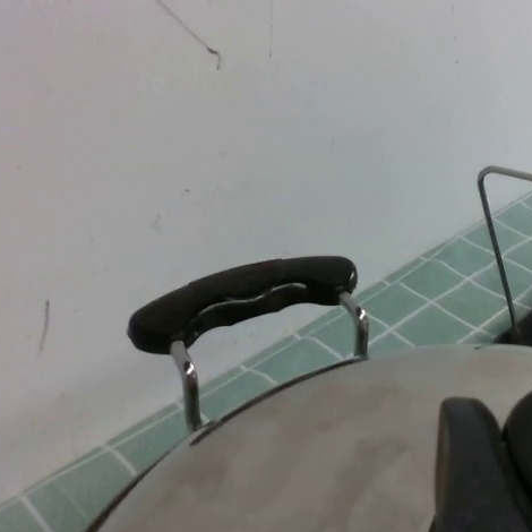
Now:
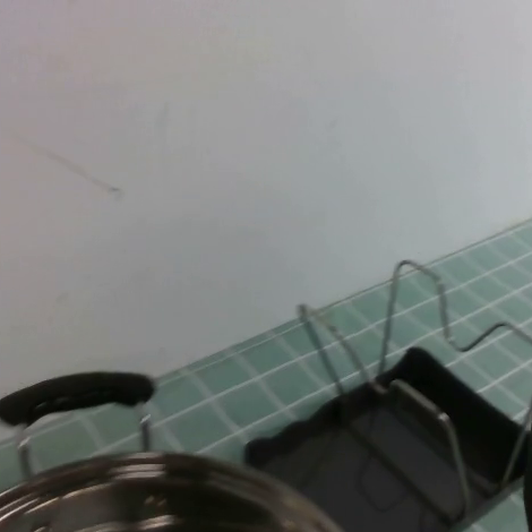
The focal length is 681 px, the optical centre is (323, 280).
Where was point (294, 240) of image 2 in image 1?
[414, 142]
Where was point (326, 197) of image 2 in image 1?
[446, 80]
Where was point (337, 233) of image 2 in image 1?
[457, 134]
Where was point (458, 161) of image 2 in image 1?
out of view
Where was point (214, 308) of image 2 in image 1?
[333, 241]
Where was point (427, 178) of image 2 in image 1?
out of view
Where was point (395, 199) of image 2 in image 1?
[513, 87]
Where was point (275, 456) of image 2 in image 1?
hidden
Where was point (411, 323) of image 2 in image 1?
out of view
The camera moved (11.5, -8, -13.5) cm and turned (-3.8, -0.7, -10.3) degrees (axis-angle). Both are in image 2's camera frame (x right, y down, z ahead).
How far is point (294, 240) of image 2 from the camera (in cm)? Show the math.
Same point in image 1: (414, 142)
Lens distortion: small
With the camera's turn undone = (414, 142) rotated by (3.8, 0.7, 10.3) degrees = (452, 114)
Disparity in x = 452 - 294 = 158 px
Pixels from centre = 452 - 323 = 129 px
Depth = (focal length * move right - pixels from centre * move ahead) / disparity = (681 * 11.5 - 129 * (-13.5)) / 158 = (7831.5 - (-1741.5)) / 158 = 9573 / 158 = 60.6 cm
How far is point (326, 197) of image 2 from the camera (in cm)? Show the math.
Same point in image 1: (446, 80)
Lens distortion: small
With the camera's turn undone = (446, 80) rotated by (3.8, 0.7, 10.3) degrees = (496, 56)
Disparity in x = 496 - 326 = 170 px
Pixels from centre = 496 - 323 = 173 px
Depth = (focal length * move right - pixels from centre * move ahead) / disparity = (681 * 11.5 - 173 * (-13.5)) / 170 = (7831.5 - (-2335.5)) / 170 = 10167 / 170 = 59.8 cm
